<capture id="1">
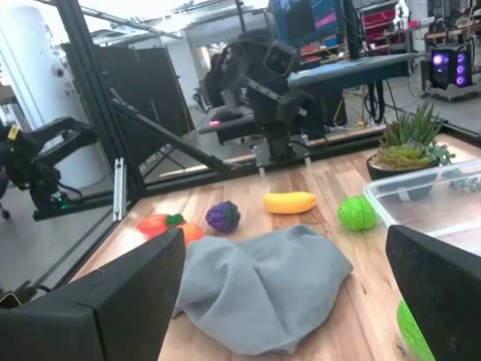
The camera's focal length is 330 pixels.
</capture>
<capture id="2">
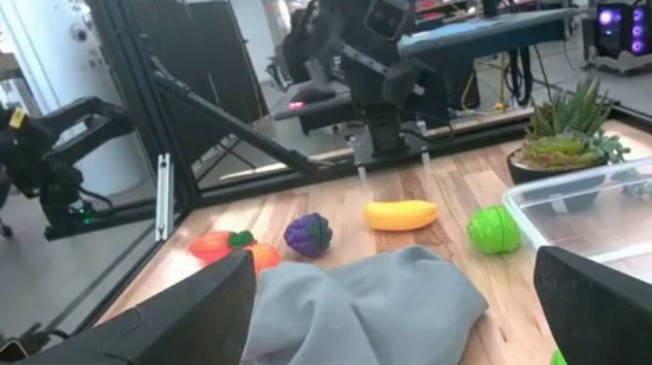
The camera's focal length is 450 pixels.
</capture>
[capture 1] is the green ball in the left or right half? right
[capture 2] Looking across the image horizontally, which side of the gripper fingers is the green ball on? right
